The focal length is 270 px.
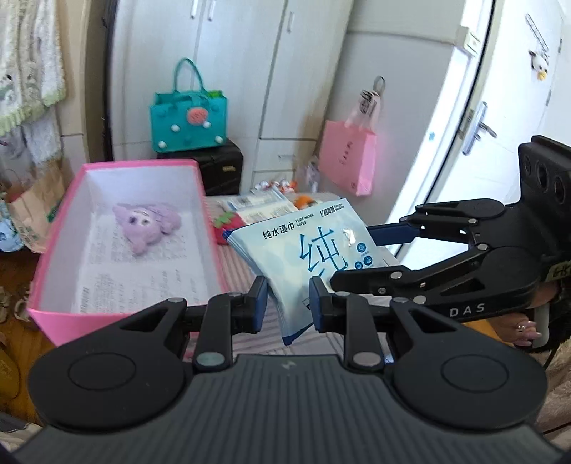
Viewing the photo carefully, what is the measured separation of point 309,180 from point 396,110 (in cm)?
59.8

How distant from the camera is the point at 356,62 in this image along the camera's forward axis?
1.04 m

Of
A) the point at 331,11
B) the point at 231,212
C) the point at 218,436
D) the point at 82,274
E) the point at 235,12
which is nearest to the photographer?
the point at 218,436

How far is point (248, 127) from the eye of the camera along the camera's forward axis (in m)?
1.16

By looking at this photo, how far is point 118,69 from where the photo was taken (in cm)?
73.7

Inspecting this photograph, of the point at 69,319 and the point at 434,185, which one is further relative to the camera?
the point at 434,185

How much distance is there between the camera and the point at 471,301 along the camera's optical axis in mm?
106

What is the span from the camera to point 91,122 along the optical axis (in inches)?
36.38

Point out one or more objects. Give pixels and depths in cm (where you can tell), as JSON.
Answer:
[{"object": "wet wipes pack", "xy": [310, 257], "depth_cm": 18.0}, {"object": "pink box", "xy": [121, 250], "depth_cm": 34.6}, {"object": "purple plush toy", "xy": [146, 224], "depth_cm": 36.2}, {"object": "striped worktop", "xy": [246, 281]}]

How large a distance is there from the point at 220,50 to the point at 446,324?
1.12 meters

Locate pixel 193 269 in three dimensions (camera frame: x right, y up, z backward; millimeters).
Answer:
(-133, -69, -357)

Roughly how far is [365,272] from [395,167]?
0.85m

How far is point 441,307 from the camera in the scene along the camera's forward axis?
11.3cm

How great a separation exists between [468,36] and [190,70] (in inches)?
39.51

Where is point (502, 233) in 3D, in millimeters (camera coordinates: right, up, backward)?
(151, -9, -141)

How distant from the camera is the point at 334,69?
1.14m

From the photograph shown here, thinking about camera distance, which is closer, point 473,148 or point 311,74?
point 473,148

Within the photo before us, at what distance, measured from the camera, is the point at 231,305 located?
100 millimetres
